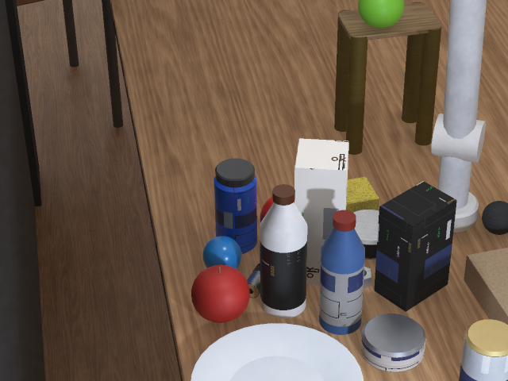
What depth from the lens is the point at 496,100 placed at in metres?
2.135

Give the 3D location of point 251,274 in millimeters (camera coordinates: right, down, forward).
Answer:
(-4, 120, 1714)

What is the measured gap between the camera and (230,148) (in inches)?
79.43

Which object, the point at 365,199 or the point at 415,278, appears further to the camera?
the point at 365,199

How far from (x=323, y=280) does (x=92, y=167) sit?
1681 mm

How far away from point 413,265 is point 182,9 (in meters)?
0.993

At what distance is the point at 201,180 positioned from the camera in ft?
6.374

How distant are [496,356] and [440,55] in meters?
0.951

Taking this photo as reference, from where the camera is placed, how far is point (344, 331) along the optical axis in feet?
5.371

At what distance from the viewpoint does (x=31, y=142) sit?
9.637 ft

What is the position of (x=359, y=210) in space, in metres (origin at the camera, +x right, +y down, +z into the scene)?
(0.160, 0.031, 1.813)

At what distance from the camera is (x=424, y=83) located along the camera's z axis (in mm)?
1952

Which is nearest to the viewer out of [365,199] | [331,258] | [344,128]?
[331,258]

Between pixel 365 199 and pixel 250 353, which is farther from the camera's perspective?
pixel 365 199

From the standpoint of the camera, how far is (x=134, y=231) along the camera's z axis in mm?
2964

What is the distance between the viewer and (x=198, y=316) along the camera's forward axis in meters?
1.675

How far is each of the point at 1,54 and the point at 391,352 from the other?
1117 mm

